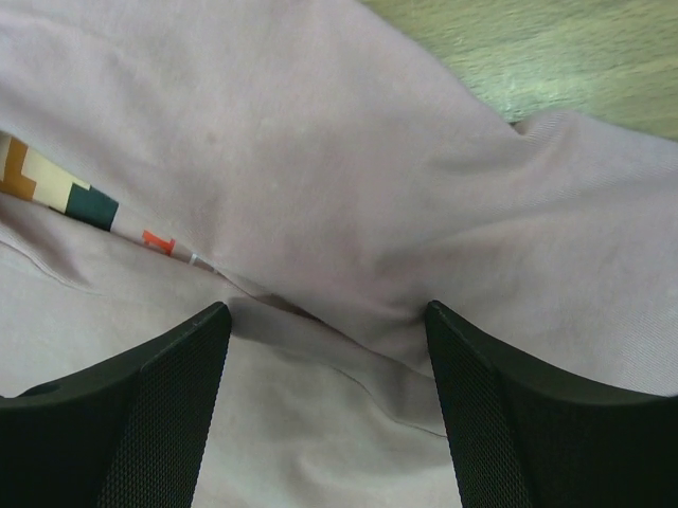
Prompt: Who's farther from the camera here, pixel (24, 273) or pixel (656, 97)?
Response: pixel (24, 273)

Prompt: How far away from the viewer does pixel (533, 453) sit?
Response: around 6.7 cm

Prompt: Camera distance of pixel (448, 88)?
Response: around 13.2 cm

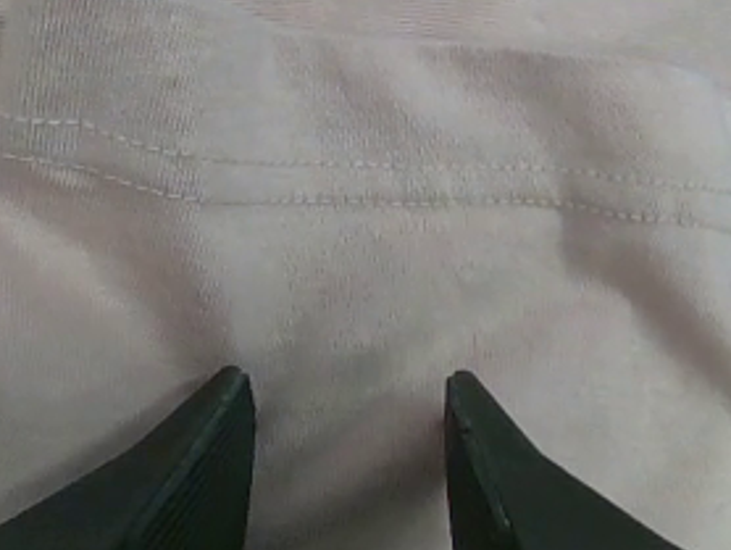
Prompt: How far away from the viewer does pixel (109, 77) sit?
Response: around 14.4 cm

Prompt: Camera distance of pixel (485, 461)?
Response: around 10.7 cm

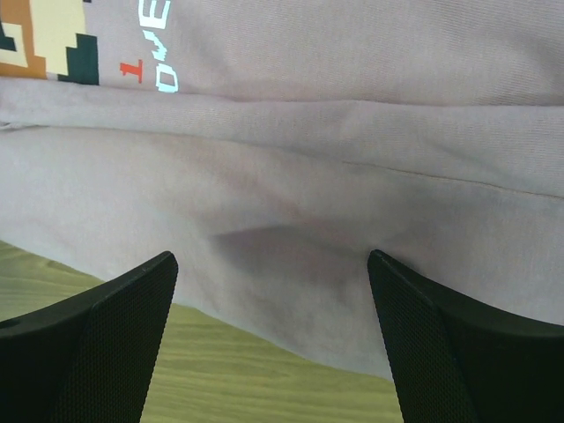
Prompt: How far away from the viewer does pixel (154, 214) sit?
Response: around 18.1 cm

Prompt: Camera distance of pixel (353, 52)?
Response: around 12.5 cm

